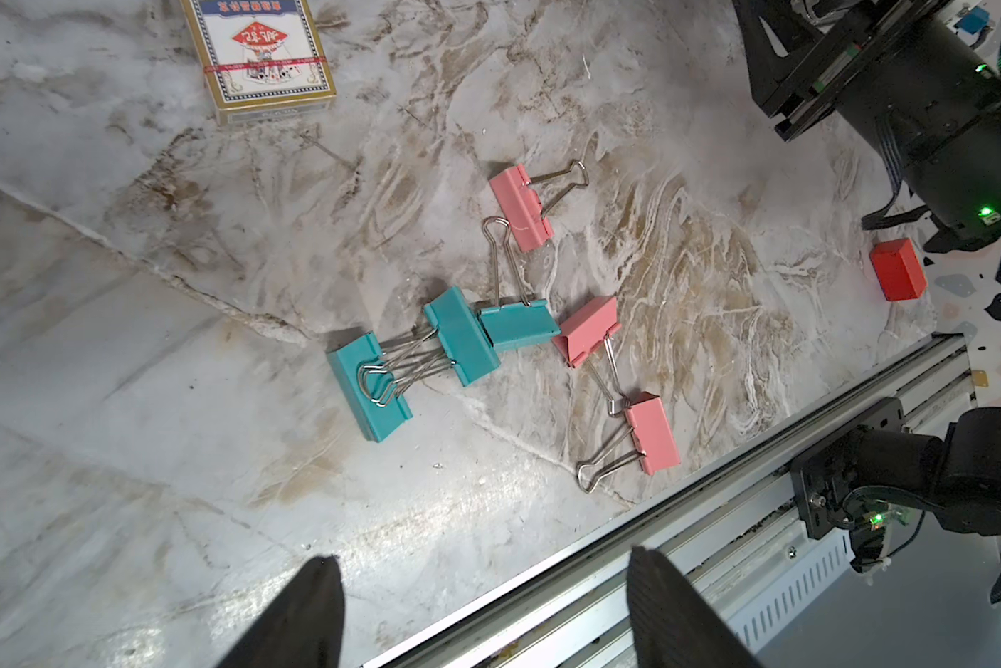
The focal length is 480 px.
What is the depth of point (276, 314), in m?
0.248
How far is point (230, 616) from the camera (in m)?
0.228
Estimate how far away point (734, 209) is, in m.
0.431
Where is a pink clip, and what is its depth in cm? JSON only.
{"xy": [592, 325], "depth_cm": 32.7}
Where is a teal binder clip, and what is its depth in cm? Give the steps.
Position in the image: (464, 340)
Edge pixels: (439, 296), (483, 376)
Size in pixels = √((483 - 439)² + (376 - 296)²) = 91 px
Physical size ≈ 5.0 cm
Depth = focal length × physical size / size in pixels = 480 × 5.0 / 91 = 26.4 cm
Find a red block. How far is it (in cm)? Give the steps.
Position in the image: (896, 263)
Edge pixels: (888, 241), (909, 299)
Size in pixels = √((909 - 888)² + (299 - 241)²) = 62 px
Physical size ≈ 6.5 cm
Depth = focal length × physical size / size in pixels = 480 × 6.5 / 62 = 50.3 cm
